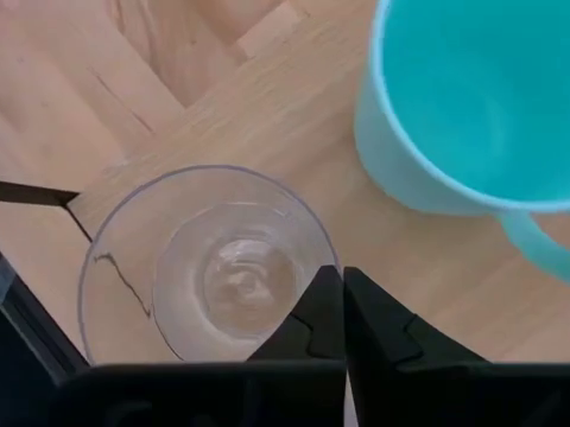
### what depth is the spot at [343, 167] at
Around 18.9 centimetres.

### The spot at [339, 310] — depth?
Around 7.7 centimetres.

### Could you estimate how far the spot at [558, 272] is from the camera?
Around 13.2 centimetres.

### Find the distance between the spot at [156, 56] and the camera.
Around 24.8 centimetres.

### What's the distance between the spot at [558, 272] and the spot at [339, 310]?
Around 10.4 centimetres.

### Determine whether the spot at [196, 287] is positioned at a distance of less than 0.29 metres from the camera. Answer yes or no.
Yes.

